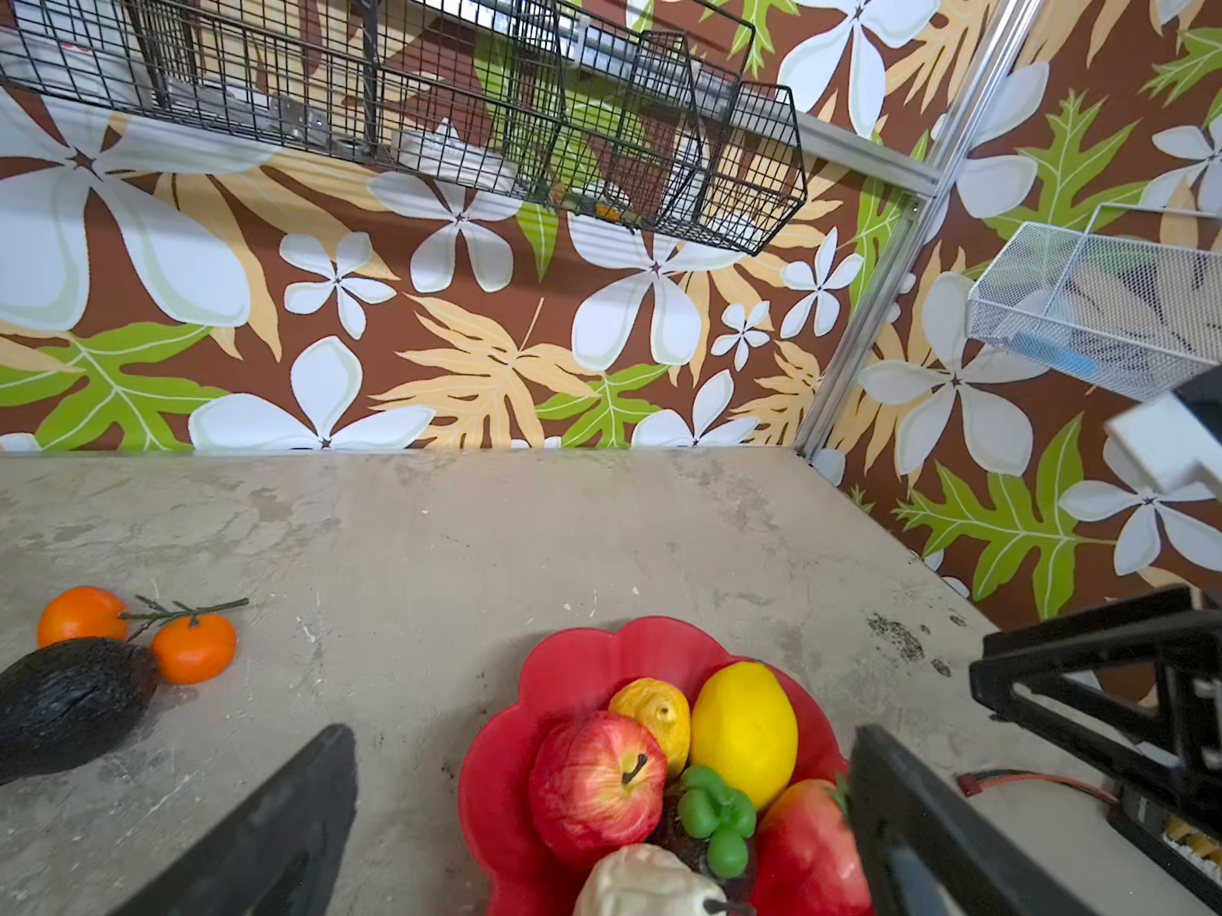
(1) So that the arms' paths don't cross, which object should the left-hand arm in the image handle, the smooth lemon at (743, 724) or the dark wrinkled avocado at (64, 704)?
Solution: the dark wrinkled avocado
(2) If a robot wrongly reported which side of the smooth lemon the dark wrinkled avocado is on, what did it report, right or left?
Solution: right
